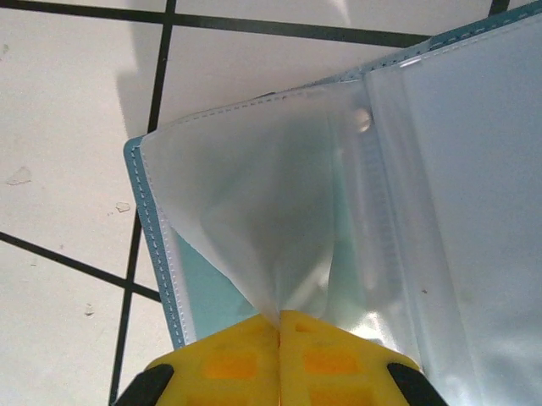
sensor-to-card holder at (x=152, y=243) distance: 12.4 cm
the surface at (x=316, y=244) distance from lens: 10.6 cm
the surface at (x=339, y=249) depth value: 10.4 cm
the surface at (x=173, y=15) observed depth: 11.5 cm
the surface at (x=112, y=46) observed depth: 12.4 cm
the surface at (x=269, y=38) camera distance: 10.5 cm
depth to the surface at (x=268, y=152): 10.6 cm
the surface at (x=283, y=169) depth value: 10.6 cm
